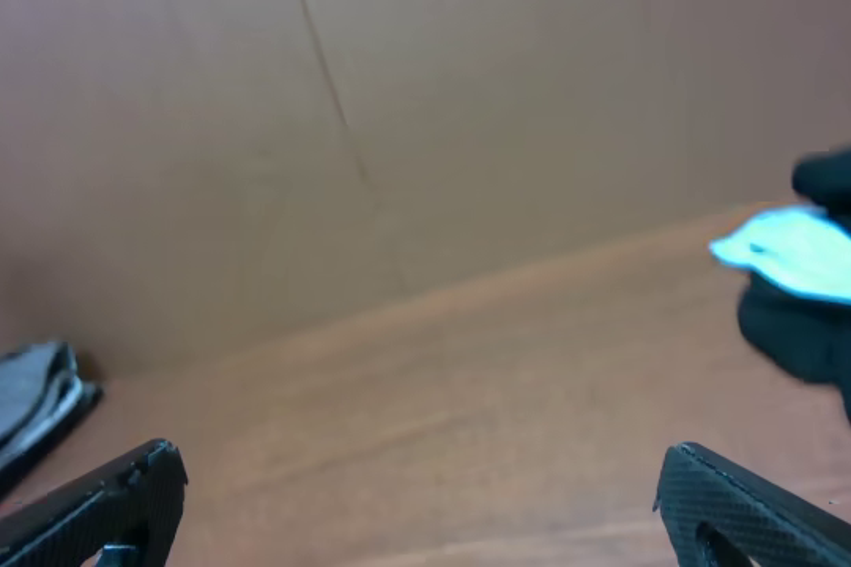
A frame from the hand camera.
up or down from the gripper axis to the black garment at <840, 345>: down
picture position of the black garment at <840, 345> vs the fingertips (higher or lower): higher
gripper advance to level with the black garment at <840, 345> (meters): 0.21
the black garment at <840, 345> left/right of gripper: right
